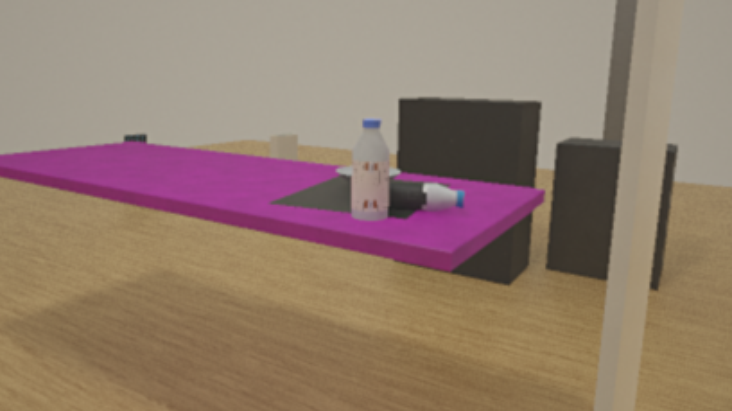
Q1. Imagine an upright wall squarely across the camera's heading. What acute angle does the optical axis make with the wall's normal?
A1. About 13°.

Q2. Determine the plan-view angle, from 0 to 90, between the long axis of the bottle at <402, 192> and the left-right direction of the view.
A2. About 9°.

